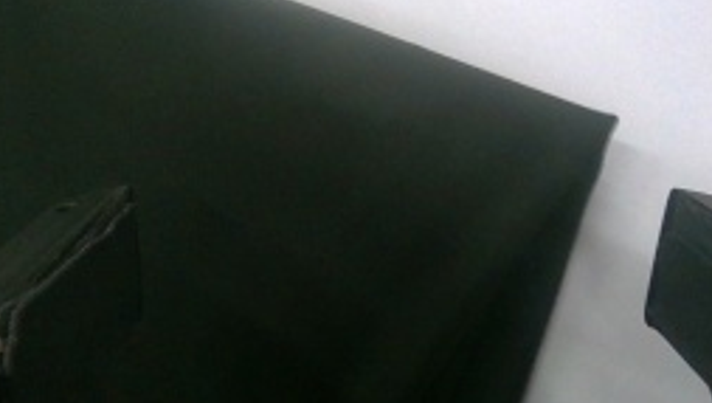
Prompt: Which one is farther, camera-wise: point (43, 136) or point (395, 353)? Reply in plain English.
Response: The farther one is point (43, 136).

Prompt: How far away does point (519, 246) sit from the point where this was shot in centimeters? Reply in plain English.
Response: That's 11.1 centimeters.

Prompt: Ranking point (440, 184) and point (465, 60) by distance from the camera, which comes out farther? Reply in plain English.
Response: That's point (465, 60).

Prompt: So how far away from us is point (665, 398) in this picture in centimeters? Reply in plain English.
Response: It's about 12.0 centimeters away.

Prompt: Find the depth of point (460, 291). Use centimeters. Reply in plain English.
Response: Looks like 10.5 centimeters.

